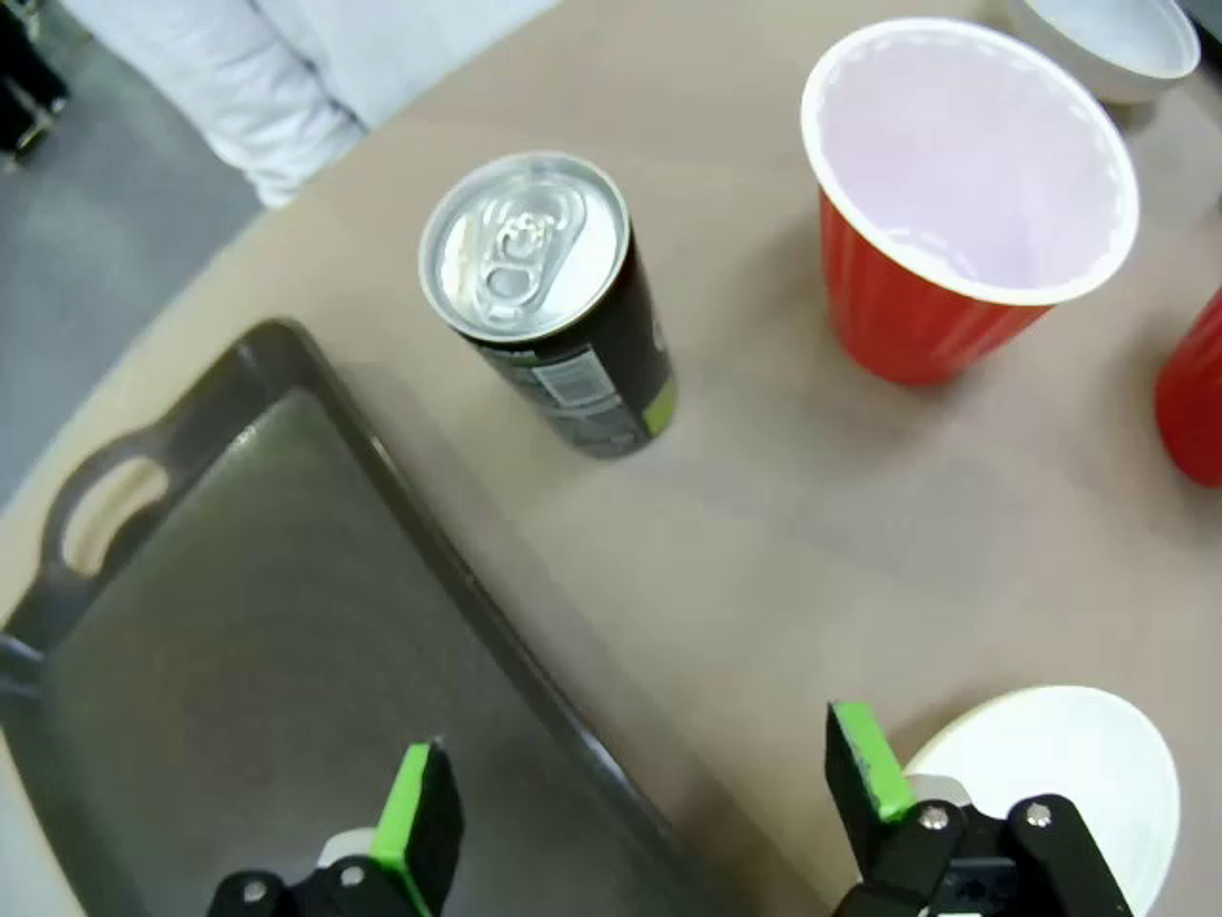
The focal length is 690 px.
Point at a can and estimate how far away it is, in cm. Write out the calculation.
Pixel: (531, 272)
Edge pixels: (497, 370), (632, 232)
Apparent span = √((632 − 497)² + (370 − 232)²) = 193 px
Physical span ≈ 4.6 cm
Depth = focal length × physical span ÷ apparent span = 690 × 4.6 ÷ 193 = 16.4 cm
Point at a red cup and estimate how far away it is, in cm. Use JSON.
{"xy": [1190, 381], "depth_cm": 19.4}
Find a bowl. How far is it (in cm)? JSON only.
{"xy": [1131, 48], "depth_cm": 21.1}
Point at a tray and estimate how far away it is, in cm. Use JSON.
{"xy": [281, 625], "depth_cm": 26.0}
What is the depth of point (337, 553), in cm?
26.3
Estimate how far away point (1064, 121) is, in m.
0.154
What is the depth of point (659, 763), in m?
0.230
